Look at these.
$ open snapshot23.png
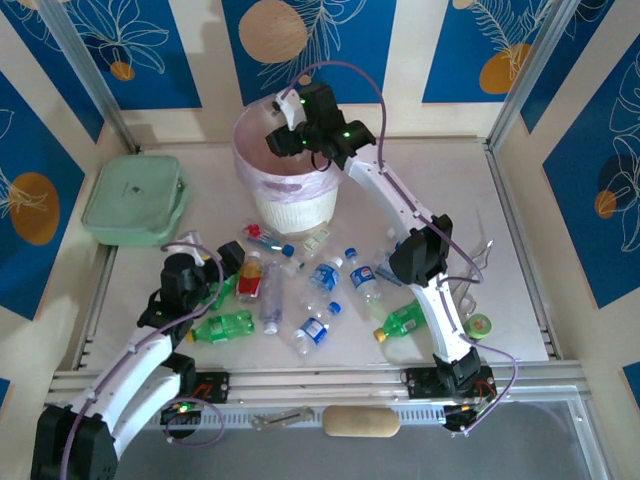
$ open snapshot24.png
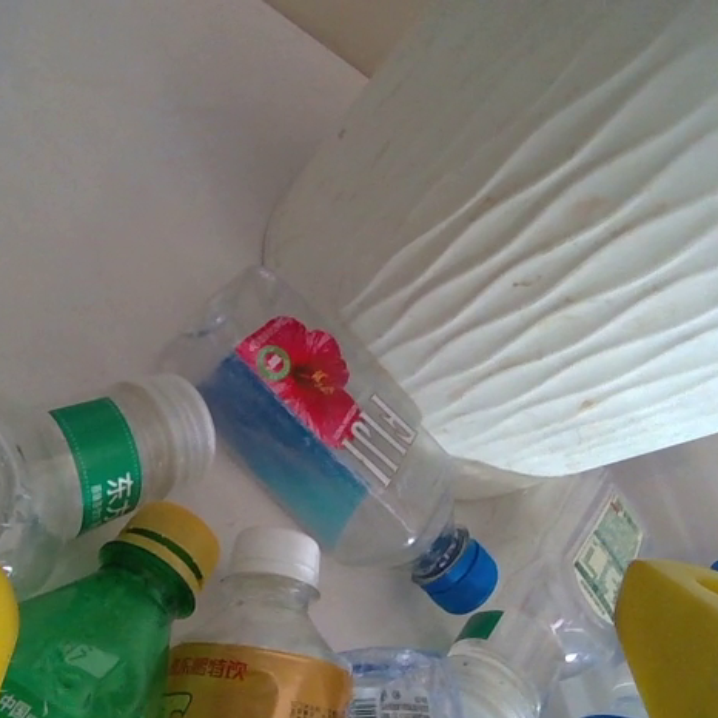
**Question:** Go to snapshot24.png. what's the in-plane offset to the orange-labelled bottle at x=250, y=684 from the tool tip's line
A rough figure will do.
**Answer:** Just 0.02 meters left and 0.07 meters down.

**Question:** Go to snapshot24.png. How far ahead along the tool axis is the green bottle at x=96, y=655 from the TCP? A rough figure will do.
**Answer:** The green bottle at x=96, y=655: 0.03 meters.

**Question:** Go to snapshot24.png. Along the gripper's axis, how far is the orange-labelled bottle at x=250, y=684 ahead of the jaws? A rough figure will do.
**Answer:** Estimated 0.04 meters.

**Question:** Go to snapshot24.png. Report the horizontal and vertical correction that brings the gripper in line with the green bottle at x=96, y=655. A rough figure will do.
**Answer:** 0.05 meters left and 0.05 meters down, roughly.

